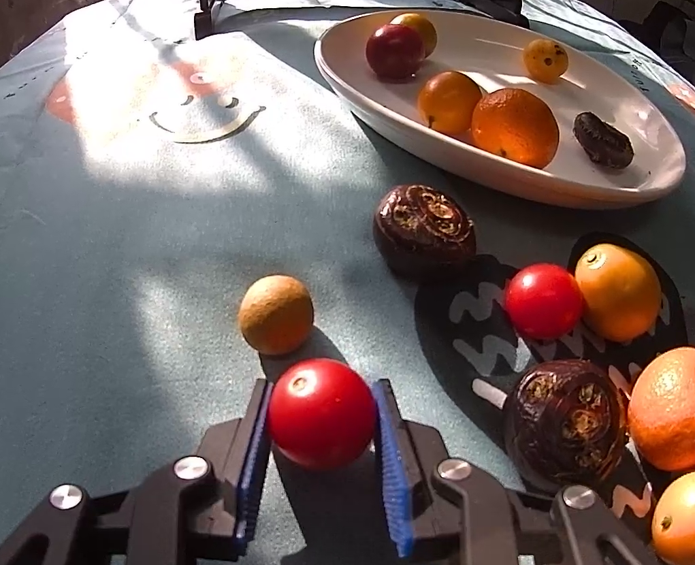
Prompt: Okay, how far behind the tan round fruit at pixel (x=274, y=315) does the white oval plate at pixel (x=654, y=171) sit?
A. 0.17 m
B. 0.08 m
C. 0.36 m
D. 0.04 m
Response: B

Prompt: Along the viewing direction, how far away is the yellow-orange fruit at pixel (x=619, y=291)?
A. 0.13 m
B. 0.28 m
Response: A

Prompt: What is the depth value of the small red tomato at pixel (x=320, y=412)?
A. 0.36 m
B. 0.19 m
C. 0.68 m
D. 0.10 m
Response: D

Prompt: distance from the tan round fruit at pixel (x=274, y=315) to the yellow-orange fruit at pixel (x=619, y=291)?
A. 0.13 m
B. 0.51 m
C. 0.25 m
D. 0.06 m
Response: A

